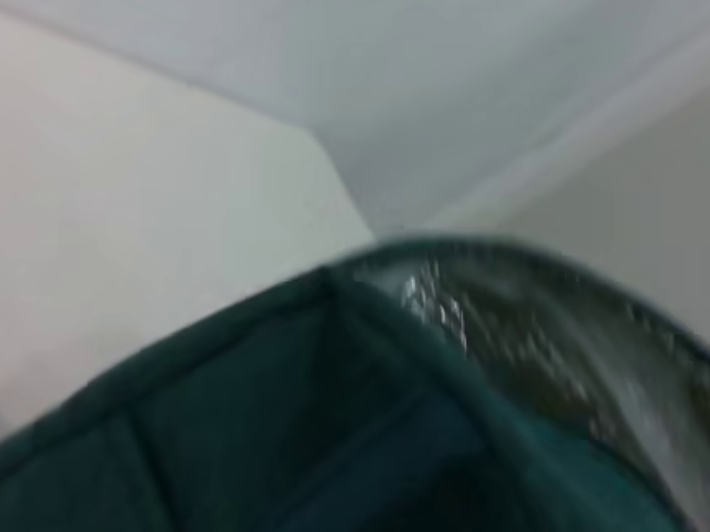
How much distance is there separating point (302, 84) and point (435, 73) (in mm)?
156

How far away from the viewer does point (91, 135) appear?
0.51 metres

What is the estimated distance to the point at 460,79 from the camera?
2.959ft

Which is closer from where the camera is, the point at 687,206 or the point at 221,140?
the point at 221,140

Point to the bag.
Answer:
[208, 521]

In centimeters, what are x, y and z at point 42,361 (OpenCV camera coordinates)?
(-11.4, 3.5, 37.3)

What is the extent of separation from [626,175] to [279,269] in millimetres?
973

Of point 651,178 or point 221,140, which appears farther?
point 651,178

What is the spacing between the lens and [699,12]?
1075 mm

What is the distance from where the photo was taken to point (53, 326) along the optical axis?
39.1cm

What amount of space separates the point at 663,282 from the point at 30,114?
1.17 meters

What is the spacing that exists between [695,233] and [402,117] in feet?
2.33

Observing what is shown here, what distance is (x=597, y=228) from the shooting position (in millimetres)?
1490

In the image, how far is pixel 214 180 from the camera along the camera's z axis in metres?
0.61

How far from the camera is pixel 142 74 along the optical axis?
23.98 inches

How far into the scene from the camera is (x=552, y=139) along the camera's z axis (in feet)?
4.11

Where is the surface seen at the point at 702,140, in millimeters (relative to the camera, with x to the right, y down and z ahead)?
(503, -182, 1441)
